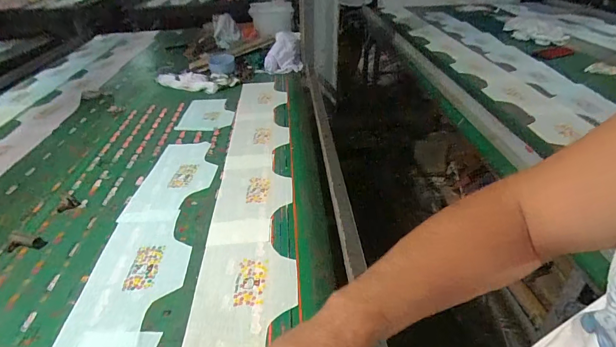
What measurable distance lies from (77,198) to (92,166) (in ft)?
0.48

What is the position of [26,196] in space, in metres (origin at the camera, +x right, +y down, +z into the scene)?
(-0.674, 0.056, 0.855)

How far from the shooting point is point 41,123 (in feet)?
4.01

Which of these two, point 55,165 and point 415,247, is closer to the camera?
point 415,247

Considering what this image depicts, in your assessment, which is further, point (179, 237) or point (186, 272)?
point (179, 237)

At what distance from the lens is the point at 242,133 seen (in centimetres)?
102.7

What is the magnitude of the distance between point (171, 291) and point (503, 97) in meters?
1.15

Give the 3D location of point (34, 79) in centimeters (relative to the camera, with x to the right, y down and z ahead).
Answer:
(-120.1, -41.3, 156.5)

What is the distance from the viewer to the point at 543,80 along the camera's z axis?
129.2 centimetres

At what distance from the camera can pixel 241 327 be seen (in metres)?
0.54

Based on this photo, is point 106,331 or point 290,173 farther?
point 290,173

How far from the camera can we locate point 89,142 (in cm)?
106.7

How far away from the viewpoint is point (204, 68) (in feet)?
5.03

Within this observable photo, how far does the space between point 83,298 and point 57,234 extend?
0.21m

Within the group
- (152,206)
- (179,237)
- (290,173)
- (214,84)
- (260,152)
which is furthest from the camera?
(214,84)

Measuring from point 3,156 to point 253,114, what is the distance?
30.29 inches

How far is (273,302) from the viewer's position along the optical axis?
56.8 cm

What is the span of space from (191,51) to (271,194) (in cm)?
118.7

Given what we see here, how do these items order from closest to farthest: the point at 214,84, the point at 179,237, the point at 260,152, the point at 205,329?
1. the point at 205,329
2. the point at 179,237
3. the point at 260,152
4. the point at 214,84

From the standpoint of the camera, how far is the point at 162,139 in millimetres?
1061

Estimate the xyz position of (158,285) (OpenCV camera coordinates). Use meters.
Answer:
(-0.253, 0.190, 0.604)

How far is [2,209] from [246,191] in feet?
1.82

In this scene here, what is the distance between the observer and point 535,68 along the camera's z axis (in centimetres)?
137.6
